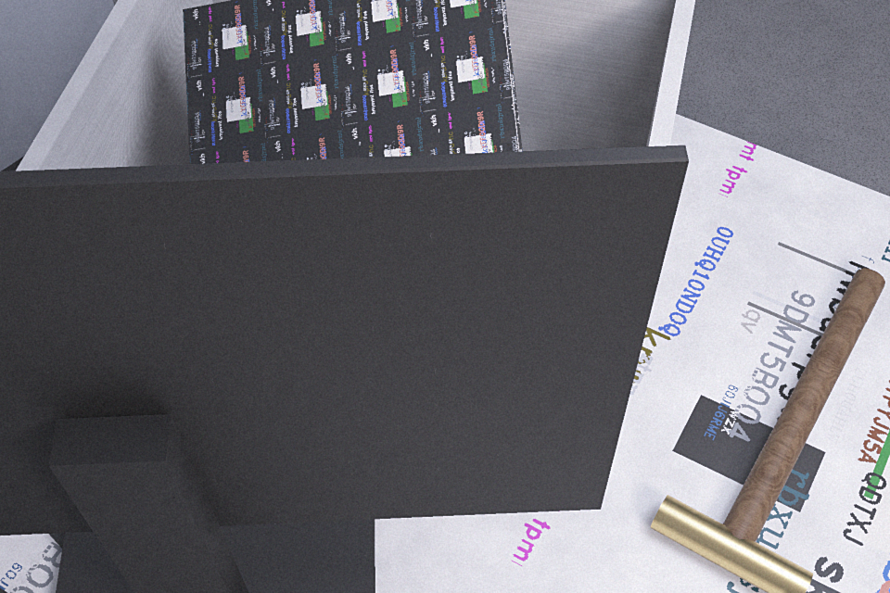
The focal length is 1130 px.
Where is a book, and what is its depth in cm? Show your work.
Position in the image: (348, 80)
Edge pixels: (186, 83), (512, 70)
Size in pixels = √((512 − 186)² + (83 − 70)²) = 326 px
Real size ≈ 22.9 cm
Distance from the camera = focal length × real size ÷ size in pixels = 1130 × 22.9 ÷ 326 = 79.4 cm
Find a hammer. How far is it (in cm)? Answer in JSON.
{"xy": [776, 460], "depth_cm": 81.4}
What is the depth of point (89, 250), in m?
0.441
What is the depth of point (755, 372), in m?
0.885
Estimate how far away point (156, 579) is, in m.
0.659
